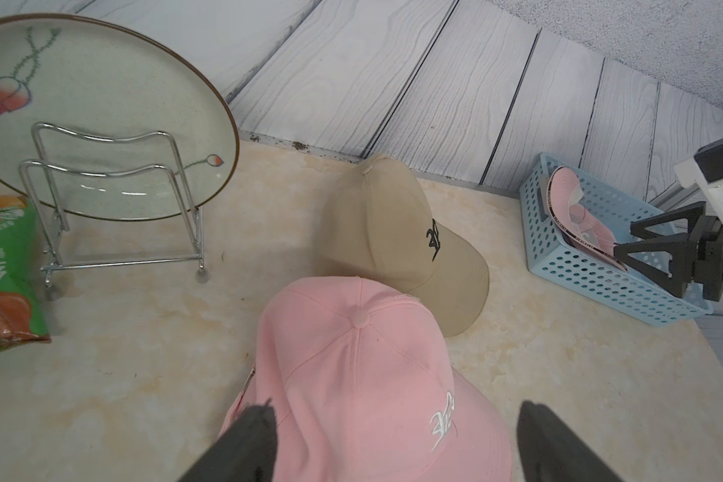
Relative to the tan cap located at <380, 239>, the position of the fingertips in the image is lower.
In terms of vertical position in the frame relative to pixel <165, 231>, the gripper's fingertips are further down.
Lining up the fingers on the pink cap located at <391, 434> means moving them 0.3 centimetres right and 14.4 centimetres down.
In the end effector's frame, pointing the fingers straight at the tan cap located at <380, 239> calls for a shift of 0.6 centimetres left and 8.5 centimetres down.
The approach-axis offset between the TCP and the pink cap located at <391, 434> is 8.8 centimetres.
